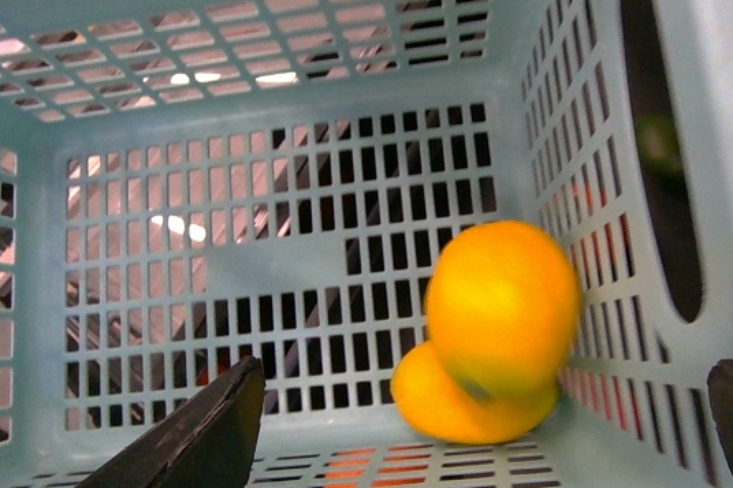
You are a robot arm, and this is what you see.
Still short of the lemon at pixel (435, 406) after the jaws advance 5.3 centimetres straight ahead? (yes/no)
Yes.
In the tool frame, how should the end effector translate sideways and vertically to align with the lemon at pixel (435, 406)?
Left 1.0 centimetres, then down 13.4 centimetres.
